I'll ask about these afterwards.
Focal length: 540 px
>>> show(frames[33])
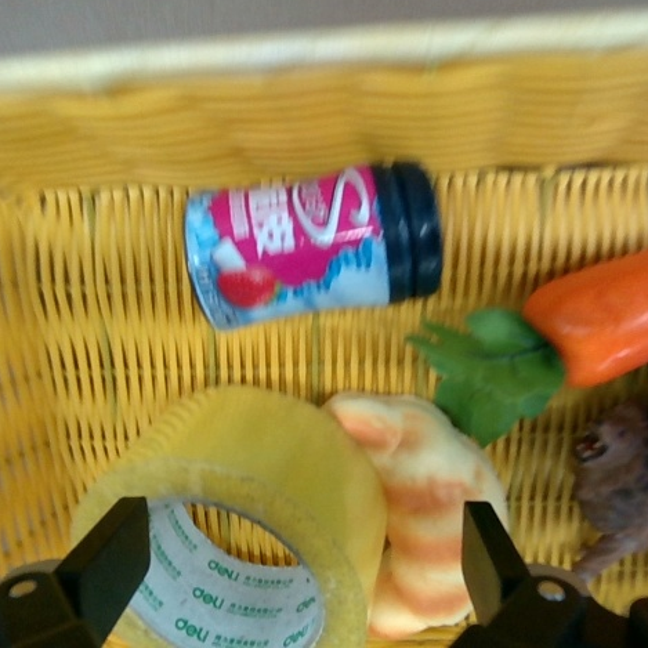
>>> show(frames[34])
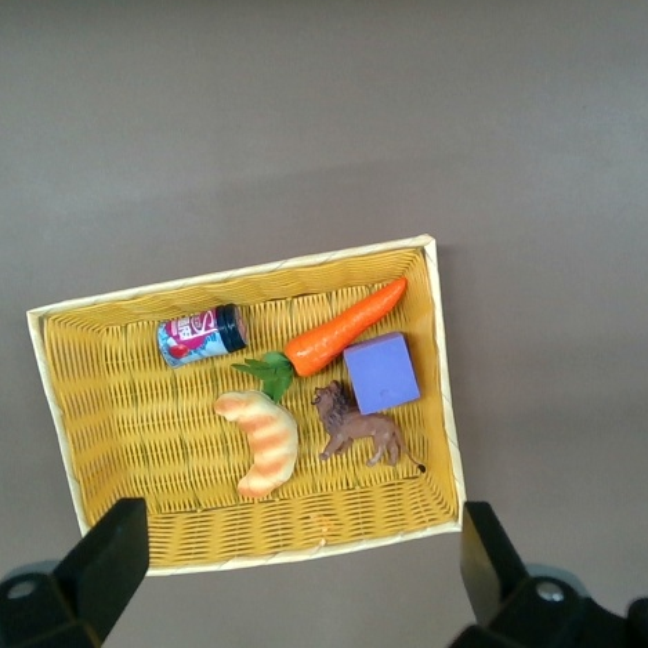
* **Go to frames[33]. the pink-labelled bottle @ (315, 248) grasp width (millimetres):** 41
